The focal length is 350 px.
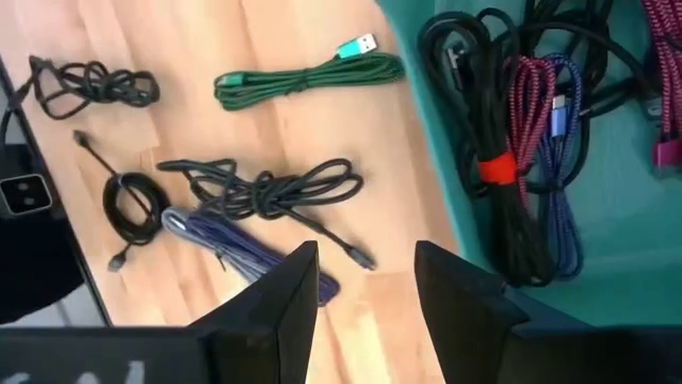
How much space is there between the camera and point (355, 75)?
265 millimetres

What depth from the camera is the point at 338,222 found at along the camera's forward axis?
12.31 inches

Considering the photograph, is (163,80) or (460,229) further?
(163,80)

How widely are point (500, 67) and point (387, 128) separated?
0.308 feet

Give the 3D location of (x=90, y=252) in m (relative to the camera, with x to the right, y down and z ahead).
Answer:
(-0.324, 0.077, 0.446)

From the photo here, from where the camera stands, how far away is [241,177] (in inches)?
13.24

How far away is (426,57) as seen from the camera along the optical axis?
0.199 metres

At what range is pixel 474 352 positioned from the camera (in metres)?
0.071

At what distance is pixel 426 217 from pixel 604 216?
0.400 feet

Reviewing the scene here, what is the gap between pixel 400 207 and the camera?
290 mm

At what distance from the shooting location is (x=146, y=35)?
0.330 metres

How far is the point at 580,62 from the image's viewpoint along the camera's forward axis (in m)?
0.216

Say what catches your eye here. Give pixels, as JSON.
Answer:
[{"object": "red tie", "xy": [501, 171]}]

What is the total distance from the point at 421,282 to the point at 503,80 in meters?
0.161

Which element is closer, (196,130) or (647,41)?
(647,41)

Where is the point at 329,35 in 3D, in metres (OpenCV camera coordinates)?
(-0.007, -0.124, 0.273)

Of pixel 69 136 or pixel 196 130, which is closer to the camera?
pixel 196 130

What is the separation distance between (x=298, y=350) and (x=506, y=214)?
0.610ft
